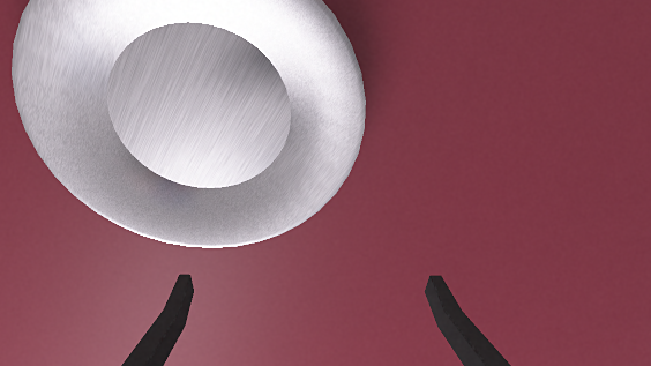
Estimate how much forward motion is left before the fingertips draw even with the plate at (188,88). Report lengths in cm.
Something like 9.5 cm.
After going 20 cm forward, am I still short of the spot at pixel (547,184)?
No
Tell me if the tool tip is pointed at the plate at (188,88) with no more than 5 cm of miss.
No
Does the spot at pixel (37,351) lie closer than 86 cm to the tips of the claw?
Yes
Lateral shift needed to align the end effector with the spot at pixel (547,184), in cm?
About 16.9 cm right.
